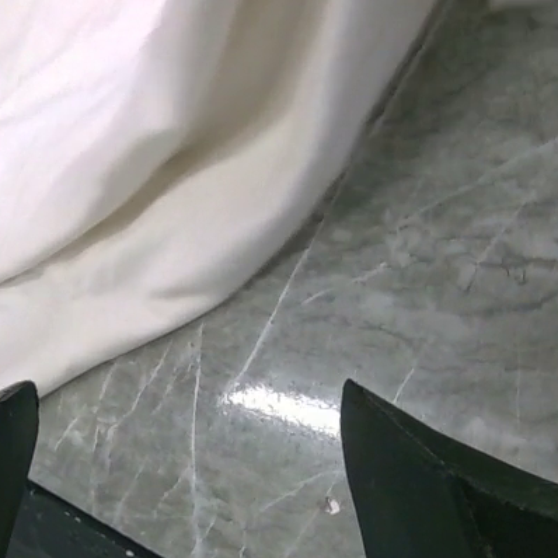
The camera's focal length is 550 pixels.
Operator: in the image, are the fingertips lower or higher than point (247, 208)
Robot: The fingertips are lower in the image.
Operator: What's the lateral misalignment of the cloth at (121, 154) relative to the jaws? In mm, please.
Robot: For the cloth at (121, 154): 38 mm left.
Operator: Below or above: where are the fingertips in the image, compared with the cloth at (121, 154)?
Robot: In the image, the fingertips are below the cloth at (121, 154).
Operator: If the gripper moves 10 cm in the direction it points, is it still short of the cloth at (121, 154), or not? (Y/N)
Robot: Y
